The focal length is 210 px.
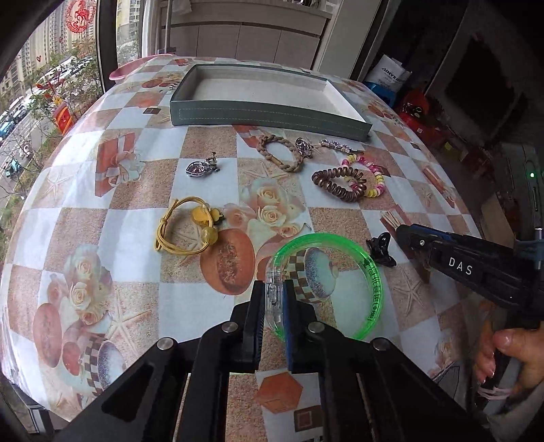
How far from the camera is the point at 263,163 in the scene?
0.713ft

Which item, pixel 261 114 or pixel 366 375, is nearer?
pixel 366 375

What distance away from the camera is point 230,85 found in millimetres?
322

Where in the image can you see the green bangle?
(369,269)

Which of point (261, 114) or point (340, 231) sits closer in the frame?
point (340, 231)

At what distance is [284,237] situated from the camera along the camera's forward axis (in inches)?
6.86

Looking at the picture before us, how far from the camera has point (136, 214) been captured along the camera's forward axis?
15.5 centimetres

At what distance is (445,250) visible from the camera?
0.110 m

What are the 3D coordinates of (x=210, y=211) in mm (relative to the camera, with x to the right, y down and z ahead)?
(-53, -17, 167)

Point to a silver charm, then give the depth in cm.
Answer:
(201, 167), 19.3 cm

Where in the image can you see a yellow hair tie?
[185, 230]

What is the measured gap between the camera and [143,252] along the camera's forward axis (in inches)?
5.54

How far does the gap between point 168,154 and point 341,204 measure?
19.5cm

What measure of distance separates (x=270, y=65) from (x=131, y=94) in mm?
395

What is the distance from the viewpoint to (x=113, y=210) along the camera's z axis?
14.9 centimetres

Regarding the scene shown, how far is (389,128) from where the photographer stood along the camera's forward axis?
37.2cm

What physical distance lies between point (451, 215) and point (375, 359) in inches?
13.59

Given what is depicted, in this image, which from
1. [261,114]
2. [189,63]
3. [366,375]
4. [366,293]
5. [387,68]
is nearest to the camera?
[366,375]

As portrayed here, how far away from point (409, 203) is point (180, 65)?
1.914 ft

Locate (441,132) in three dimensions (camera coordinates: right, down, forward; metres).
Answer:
(2.062, -1.235, 1.745)

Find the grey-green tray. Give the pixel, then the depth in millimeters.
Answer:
(269, 114), 242 millimeters

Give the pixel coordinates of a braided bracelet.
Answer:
[282, 153]
